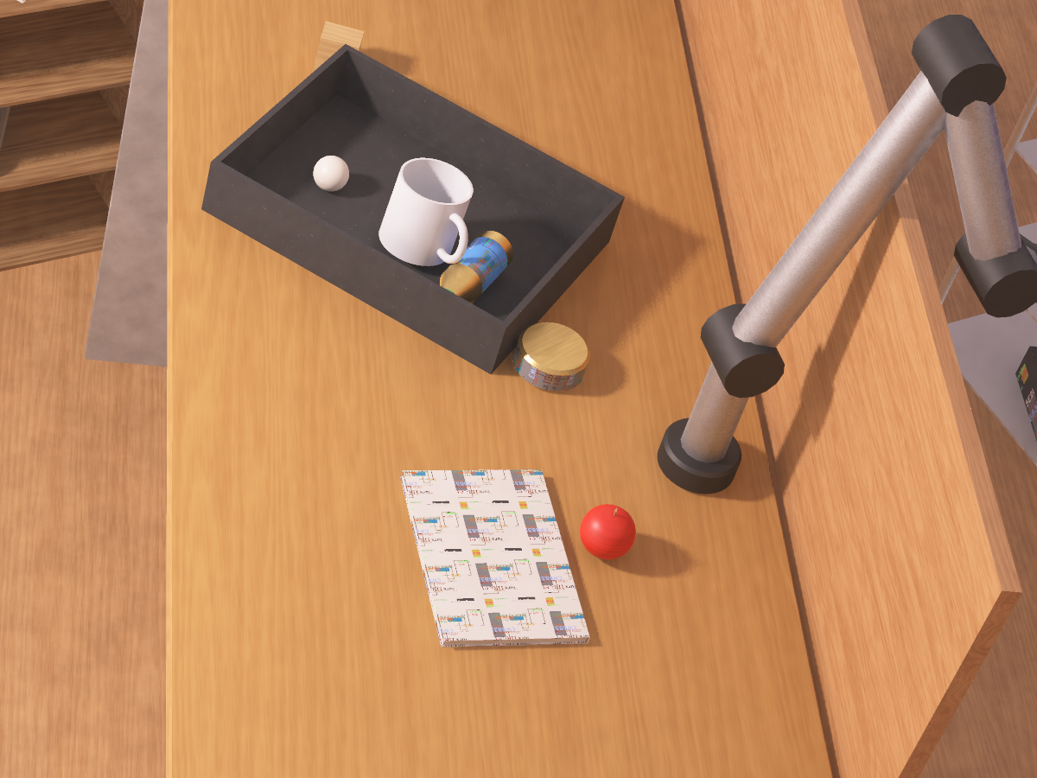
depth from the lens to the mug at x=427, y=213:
10.2 ft
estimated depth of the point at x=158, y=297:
13.5 ft
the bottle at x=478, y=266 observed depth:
10.3 ft
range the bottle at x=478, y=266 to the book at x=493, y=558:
1.4 ft
